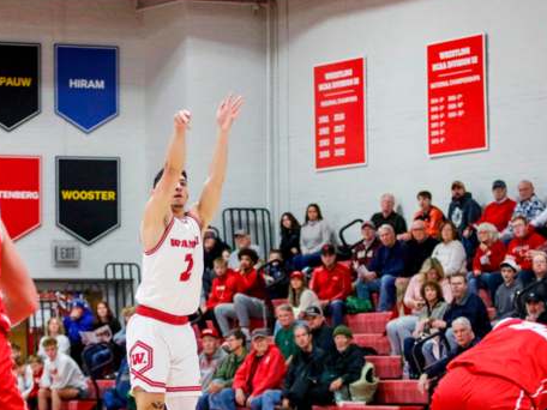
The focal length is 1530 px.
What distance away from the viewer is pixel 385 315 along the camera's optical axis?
2051cm

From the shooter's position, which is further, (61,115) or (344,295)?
(61,115)

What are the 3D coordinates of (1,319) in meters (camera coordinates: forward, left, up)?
(5.27, 0.94, -0.40)

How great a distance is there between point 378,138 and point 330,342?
642 cm

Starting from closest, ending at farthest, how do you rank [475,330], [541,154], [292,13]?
[475,330] < [541,154] < [292,13]

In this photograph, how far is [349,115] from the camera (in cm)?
2459

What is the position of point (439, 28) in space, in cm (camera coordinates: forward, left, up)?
(2315, -250, 267)

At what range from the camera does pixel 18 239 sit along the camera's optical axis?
26.2 metres

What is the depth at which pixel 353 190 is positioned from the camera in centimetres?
2444

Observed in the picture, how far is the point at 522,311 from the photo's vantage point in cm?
1731

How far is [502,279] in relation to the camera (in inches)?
738

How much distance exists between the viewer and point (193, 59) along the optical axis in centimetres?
2605

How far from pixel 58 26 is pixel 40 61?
0.71m

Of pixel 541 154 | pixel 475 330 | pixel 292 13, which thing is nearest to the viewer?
pixel 475 330

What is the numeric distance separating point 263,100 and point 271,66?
0.60 metres

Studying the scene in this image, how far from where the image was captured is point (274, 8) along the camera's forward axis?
26.3 metres

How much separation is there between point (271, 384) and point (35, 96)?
32.1ft

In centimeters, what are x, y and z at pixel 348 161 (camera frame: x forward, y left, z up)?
(2454, -120, 70)

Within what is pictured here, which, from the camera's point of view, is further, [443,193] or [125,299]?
[125,299]

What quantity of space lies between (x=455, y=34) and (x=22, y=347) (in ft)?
31.6

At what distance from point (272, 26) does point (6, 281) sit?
21.2 m

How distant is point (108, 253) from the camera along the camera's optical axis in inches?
1061
